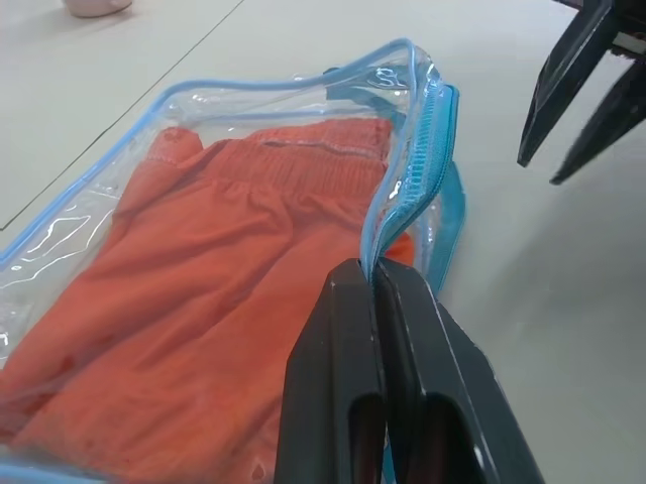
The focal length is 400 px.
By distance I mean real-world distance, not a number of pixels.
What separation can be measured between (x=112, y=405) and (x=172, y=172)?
0.115 meters

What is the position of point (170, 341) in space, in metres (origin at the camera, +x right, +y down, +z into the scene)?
(-0.056, 0.036, 0.145)

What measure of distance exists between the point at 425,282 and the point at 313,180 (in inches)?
4.69

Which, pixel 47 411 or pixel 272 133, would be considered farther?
pixel 272 133

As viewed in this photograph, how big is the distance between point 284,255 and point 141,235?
0.221ft

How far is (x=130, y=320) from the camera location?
151mm

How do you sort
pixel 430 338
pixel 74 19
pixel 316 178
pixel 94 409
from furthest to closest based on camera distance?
1. pixel 74 19
2. pixel 316 178
3. pixel 94 409
4. pixel 430 338

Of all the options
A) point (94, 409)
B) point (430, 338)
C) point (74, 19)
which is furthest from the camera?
point (74, 19)

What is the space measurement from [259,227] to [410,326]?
0.118 metres

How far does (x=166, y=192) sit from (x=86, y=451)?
0.117 metres

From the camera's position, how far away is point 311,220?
0.172 meters

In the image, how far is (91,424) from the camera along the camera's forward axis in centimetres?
12.6

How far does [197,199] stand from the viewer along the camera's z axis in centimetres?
18.9

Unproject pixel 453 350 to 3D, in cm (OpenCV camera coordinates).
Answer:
(2.1, 1.7, 6.2)

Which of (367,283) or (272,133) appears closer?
(367,283)

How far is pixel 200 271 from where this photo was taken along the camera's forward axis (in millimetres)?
162

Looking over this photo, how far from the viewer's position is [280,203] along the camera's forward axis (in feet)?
0.596

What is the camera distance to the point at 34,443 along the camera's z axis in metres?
0.127

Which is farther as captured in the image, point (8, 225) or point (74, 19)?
point (74, 19)

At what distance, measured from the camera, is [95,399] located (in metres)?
0.132

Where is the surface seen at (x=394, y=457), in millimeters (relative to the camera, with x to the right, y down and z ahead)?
(11, 34, 63)

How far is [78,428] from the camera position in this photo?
0.126 meters
